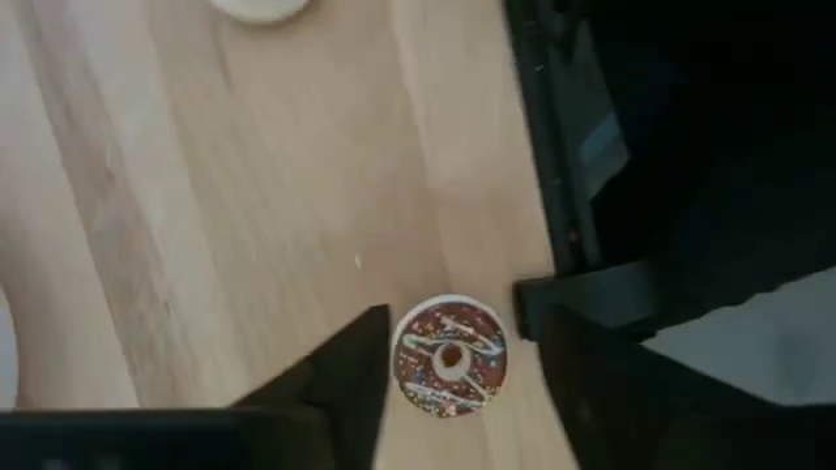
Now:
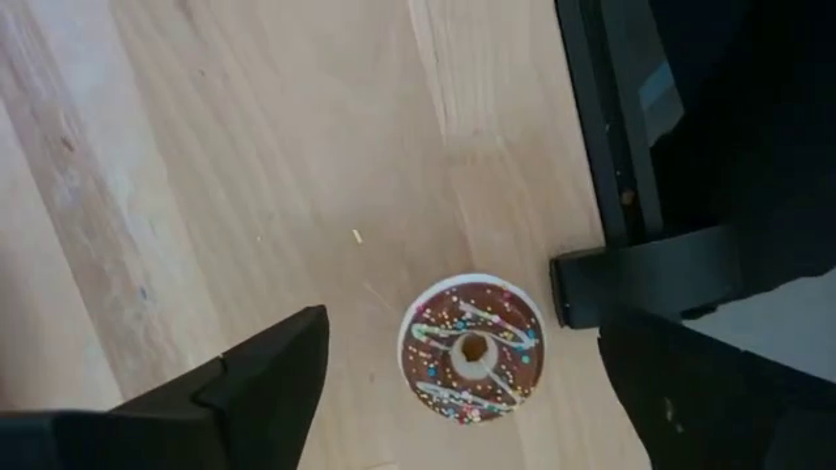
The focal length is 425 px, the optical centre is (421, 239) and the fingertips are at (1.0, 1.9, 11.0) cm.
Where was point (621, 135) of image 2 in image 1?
[567, 189]
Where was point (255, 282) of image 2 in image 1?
[267, 299]
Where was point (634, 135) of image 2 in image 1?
[577, 189]
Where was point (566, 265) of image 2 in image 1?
[525, 289]
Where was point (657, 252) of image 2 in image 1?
[594, 280]
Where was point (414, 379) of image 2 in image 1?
[403, 380]
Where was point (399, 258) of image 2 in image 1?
[391, 278]
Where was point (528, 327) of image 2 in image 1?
[495, 337]
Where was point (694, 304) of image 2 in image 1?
[623, 322]
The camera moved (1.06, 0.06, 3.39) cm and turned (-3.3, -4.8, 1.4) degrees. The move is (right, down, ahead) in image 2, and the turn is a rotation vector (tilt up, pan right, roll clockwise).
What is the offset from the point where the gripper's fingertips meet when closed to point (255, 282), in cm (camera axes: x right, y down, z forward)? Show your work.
In image 1: (267, 299)
Lens distortion: small
Corrected for the turn = (267, 299) rotated by (3.3, 4.8, -1.4) degrees = (308, 276)
Parallax in x = 308 - 255 = 53 px
Pixels from centre = 308 - 421 = -113 px
Depth = (focal length * move right - pixels from centre * move ahead) / parallax = (425 * 1.06 - (-113) * 3.39) / 53 = (450.5 - (-383.07)) / 53 = 833.57 / 53 = 15.7 cm
Right of the camera = (x - centre x) * depth / focal length = (255 - 421) * 15.7 / 425 = -6.1 cm
Down from the camera = (y - centre y) * depth / focal length = (282 - 239) * 15.7 / 425 = 1.6 cm
From the fingertips = (right, down, depth) - fingertips = (-6.1, 1.6, 15.7) - (1.0, 1.9, 11.0) = (-7.1, -0.3, 4.7) cm
Is that point where the fingertips would close? no
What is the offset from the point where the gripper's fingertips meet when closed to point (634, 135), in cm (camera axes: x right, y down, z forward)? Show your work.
In image 1: (577, 189)
Lens distortion: small
Corrected for the turn = (577, 189) rotated by (3.3, 4.8, -1.4) degrees = (619, 157)
Parallax in y = 157 - 135 = 22 px
Pixels from centre = 157 - 239 = -82 px
Depth = (focal length * move down - pixels from centre * move ahead) / parallax = (425 * 0.06 - (-82) * 3.39) / 22 = (25.5 - (-277.98)) / 22 = 303.48 / 22 = 13.8 cm
Right of the camera = (x - centre x) * depth / focal length = (634 - 421) * 13.8 / 425 = 6.9 cm
Down from the camera = (y - centre y) * depth / focal length = (135 - 239) * 13.8 / 425 = -3.4 cm
From the fingertips = (right, down, depth) - fingertips = (6.9, -3.4, 13.8) - (1.0, 1.9, 11.0) = (5.9, -5.3, 2.8) cm
Is that point where the fingertips would close? no
